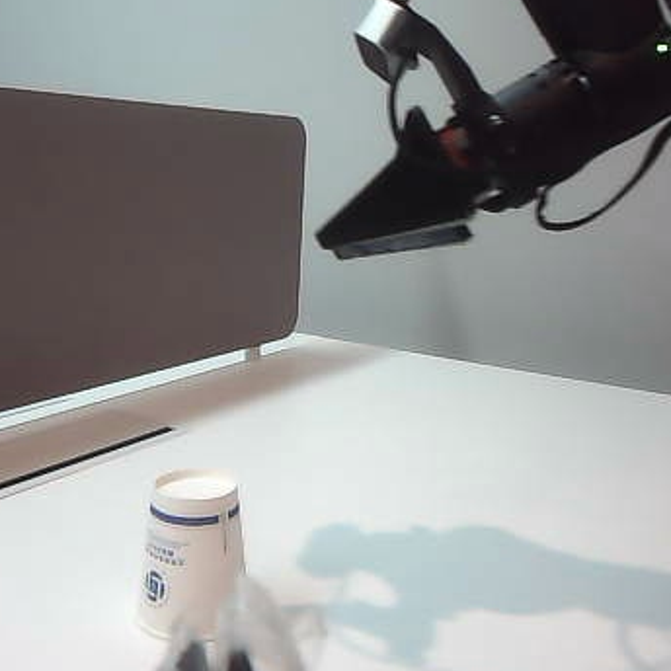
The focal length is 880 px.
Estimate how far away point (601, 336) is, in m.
1.365
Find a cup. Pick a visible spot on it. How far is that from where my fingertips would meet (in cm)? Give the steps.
Where the fingertips would meet: pixel (210, 669), depth ≈ 9.5 cm
Cup: pixel (192, 566), depth ≈ 52.7 cm
Forward = object depth - fingertip depth = 52.7 - 9.5 = 43.2 cm
Right of the fingertips ≈ -5.3 cm
Down from the fingertips ≈ 11.2 cm
Straight-line distance = sqrt(forward^2 + right^2 + down^2) = sqrt(43.2^2 + (-5.3)^2 + 11.2^2) = 44.9 cm
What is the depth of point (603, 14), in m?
0.443
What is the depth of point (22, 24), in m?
1.916
